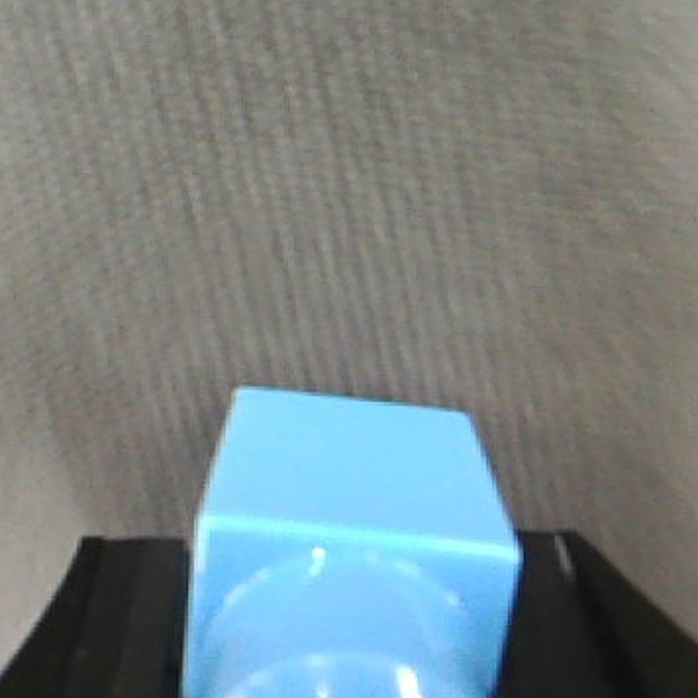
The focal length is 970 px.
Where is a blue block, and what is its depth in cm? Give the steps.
Location: (355, 553)
Endpoints: (188, 615), (505, 634)
Size in pixels = sqrt((505 - 188)**2 + (634 - 615)**2) = 318 px
True size ~ 3.0 cm
Distance from the camera = focal length * true size / size in pixels = 970 * 3.0 / 318 = 9.2 cm
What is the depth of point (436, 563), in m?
0.090
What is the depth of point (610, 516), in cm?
13.9
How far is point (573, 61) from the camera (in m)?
0.122
